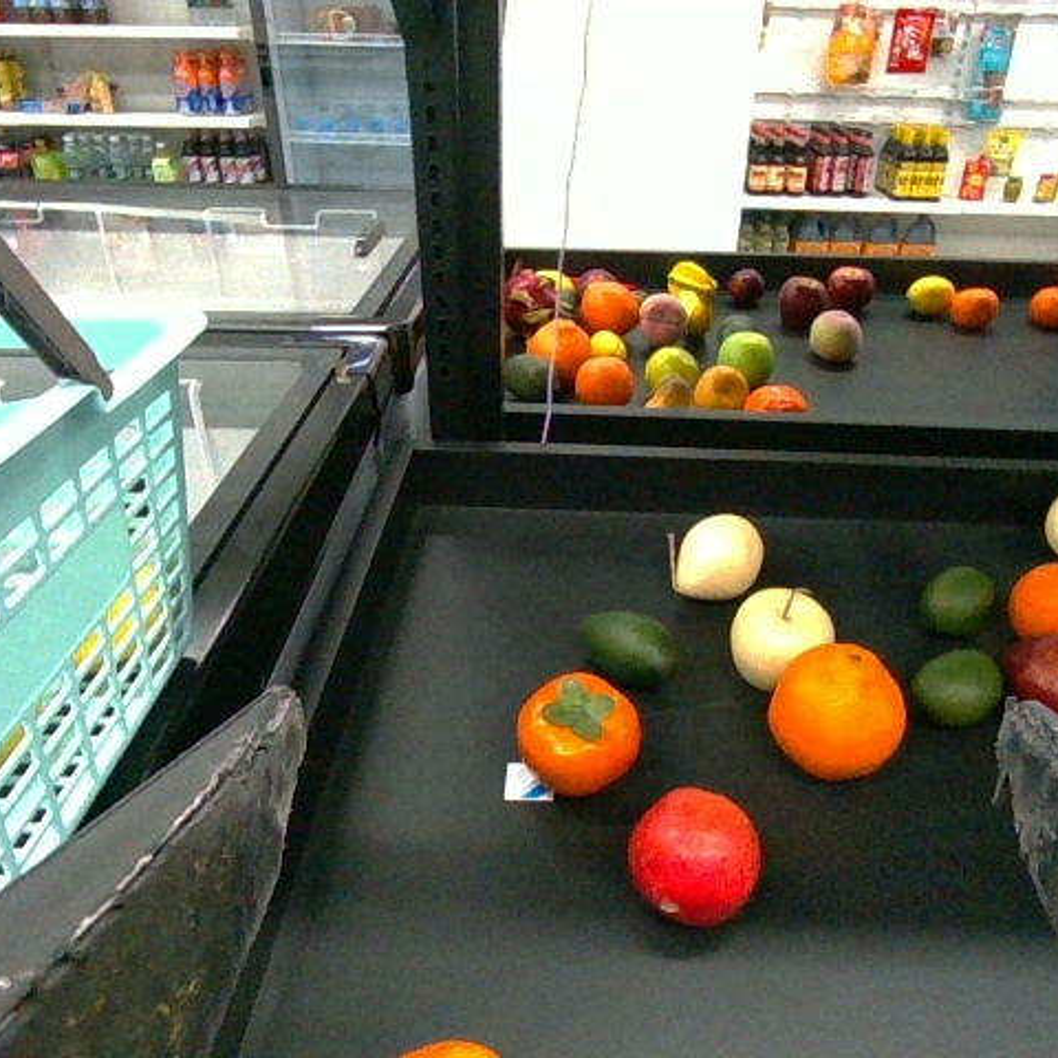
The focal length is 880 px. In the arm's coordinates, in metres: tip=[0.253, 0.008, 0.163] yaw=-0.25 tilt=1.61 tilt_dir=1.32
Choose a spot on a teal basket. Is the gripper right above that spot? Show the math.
Teal basket: pixel (1, 620)
Going straight down, the gripper lands: below the picture
Gap right in the picture ≈ -0.208 m
Gap up in the picture ≈ 0.184 m
Picture right, in the arm's axes = (cos(yaw), sin(yaw)) = (cos(-0.25), sin(-0.25)) = (0.969, -0.247)
Picture up, in the arm's axes = (-sin(yaw), cos(yaw)) = (0.247, 0.969)
Move = gap right * picture right + gap up * picture up = -0.208 * (0.969, -0.247) + 0.184 * (0.247, 0.969) = (-0.156, 0.230) m
Goal = tip + move = (0.253, 0.008) + (-0.156, 0.230) = (0.097, 0.238) m
Length of the move = sqrt((-0.156)^2 + 0.230^2) = 0.278 m
Lined up (within 0.02 m)? 0.278 >= 0.02, so no
